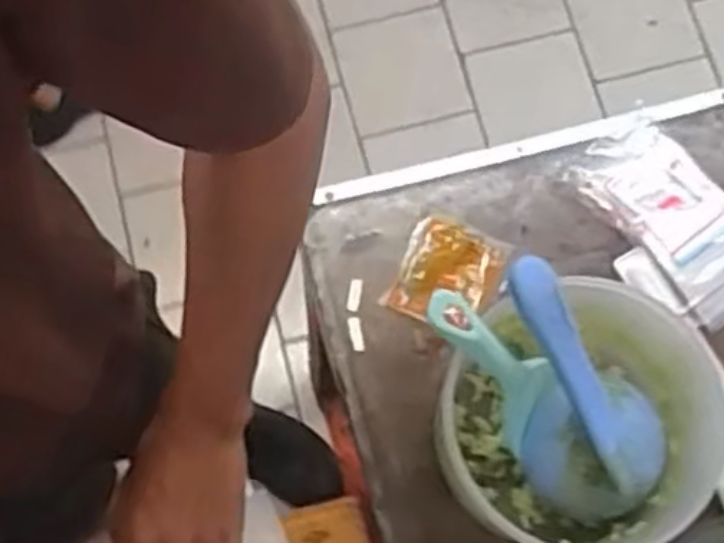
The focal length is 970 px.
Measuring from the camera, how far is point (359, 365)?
2.336 ft

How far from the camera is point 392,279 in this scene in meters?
0.72

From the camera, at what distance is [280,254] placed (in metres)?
0.53

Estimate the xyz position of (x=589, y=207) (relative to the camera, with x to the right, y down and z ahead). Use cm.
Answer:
(17.1, -4.8, 73.2)

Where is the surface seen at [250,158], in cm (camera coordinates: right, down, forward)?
(-5.7, -5.8, 49.4)

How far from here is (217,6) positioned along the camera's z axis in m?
0.26

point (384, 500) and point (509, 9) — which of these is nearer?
point (384, 500)

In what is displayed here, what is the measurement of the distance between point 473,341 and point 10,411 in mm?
260

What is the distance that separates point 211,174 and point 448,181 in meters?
0.28

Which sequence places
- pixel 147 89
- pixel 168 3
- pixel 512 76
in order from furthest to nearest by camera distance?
pixel 512 76, pixel 147 89, pixel 168 3

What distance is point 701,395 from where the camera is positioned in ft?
1.97

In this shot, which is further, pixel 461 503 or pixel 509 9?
pixel 509 9

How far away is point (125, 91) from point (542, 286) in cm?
32.6

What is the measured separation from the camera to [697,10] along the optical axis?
1.63m

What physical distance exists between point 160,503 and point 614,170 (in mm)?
408

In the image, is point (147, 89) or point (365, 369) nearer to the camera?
point (147, 89)

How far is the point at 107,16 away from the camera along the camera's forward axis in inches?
10.32

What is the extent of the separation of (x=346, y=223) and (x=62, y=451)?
29.1 cm

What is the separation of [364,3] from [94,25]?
4.867 ft

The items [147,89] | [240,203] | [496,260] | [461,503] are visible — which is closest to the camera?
[147,89]

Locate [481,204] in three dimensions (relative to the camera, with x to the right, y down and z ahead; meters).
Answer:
(0.093, -0.052, 0.751)

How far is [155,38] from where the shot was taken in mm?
273

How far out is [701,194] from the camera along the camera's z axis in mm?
725
